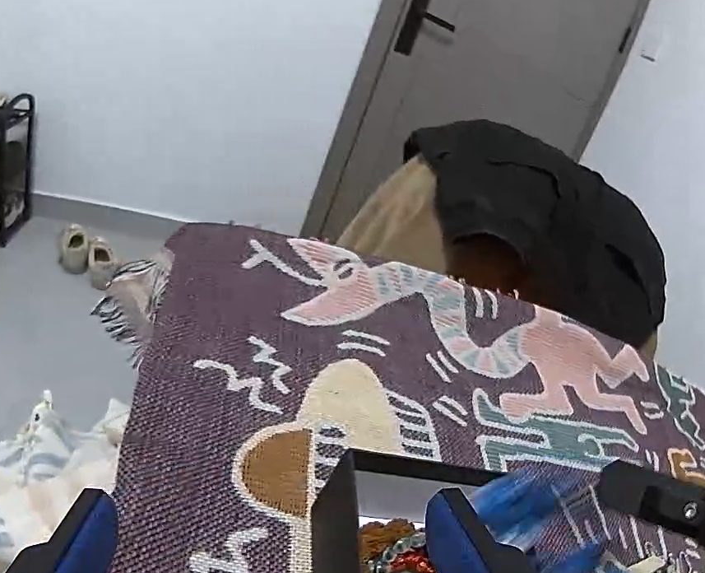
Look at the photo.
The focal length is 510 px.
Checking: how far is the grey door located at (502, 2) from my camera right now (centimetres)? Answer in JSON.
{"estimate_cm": 142.6}

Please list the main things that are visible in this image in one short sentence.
The image shows a patterned woven cloth, an open box with small items in it, a dark garment, a door, a pair of shoes, a rack and parts of a gripper.

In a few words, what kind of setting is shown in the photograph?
An indoor room with white walls

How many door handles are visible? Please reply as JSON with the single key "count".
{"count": 1}

